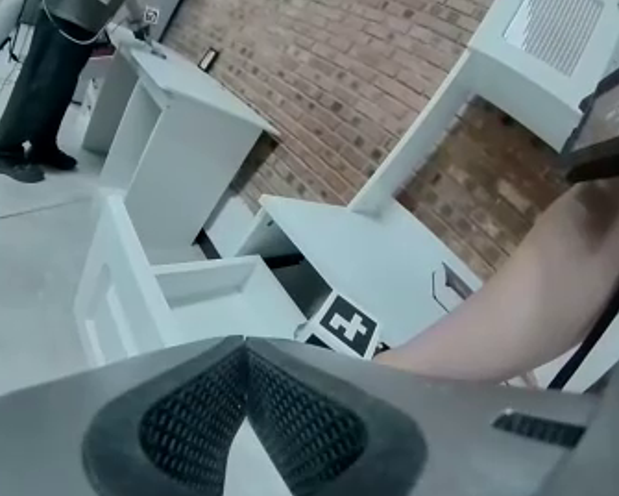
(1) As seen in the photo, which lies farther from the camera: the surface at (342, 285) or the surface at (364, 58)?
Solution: The surface at (364, 58).
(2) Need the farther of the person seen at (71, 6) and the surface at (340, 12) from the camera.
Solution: The surface at (340, 12).
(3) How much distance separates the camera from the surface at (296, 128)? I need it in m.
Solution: 1.164 m.
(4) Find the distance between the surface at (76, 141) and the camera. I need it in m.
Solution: 1.267 m.
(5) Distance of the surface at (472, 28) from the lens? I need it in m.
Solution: 0.777 m.
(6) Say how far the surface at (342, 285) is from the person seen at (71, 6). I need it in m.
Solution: 1.257 m.
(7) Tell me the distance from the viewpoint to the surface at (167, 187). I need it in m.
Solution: 0.984 m.
